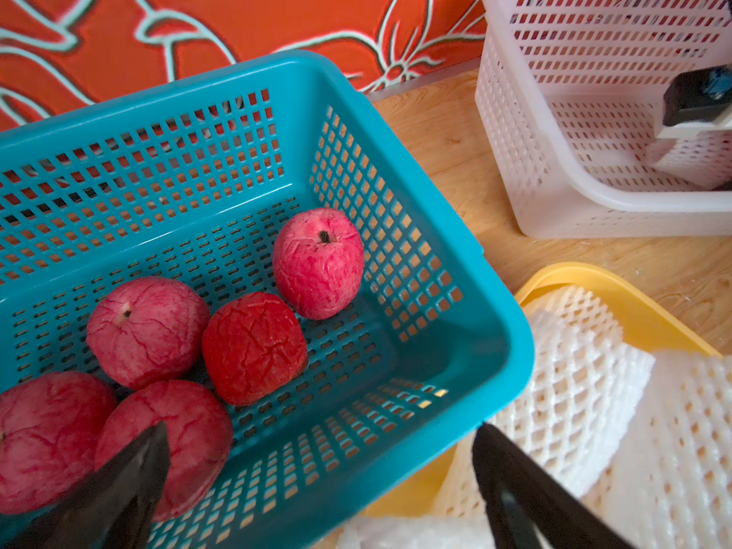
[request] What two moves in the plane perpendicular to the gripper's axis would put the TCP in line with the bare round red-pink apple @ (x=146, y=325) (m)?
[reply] left by 0.106 meters; down by 0.026 meters
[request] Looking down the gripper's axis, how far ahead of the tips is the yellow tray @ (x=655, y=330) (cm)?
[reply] 10.3 centimeters
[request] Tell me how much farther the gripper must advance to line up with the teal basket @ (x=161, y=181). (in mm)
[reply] 190 millimeters
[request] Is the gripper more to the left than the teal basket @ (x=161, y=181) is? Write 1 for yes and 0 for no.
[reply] 0
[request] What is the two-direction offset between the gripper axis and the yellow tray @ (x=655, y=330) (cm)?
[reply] right by 22.5 centimeters; down by 4.2 centimeters
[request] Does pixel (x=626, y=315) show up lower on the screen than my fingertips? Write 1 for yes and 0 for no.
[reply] 0
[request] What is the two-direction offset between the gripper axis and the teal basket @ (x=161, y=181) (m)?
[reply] left by 0.130 meters; up by 0.032 meters
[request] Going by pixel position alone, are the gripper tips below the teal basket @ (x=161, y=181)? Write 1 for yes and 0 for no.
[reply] 1
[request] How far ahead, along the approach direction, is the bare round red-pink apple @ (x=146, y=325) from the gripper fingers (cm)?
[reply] 8.9 centimeters
